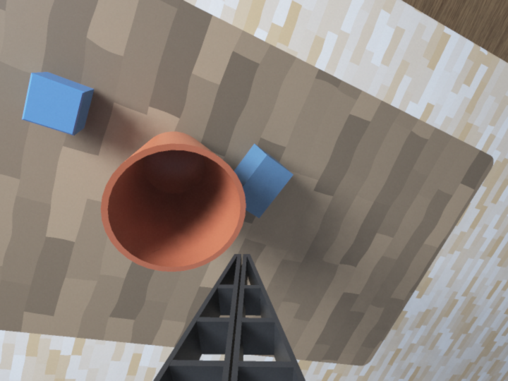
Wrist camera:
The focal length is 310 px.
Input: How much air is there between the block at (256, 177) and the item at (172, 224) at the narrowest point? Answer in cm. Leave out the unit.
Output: 1.2
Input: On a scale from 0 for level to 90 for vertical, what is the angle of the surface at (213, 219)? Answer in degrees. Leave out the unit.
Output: 82
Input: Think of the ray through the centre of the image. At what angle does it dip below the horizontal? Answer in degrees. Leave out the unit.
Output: 64
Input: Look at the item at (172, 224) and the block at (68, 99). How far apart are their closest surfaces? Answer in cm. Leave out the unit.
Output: 3.5
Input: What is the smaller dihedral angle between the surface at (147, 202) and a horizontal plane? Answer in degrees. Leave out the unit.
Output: 83
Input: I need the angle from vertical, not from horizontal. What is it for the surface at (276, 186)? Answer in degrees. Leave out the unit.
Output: 90
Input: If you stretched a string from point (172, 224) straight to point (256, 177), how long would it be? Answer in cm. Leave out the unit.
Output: 6.4
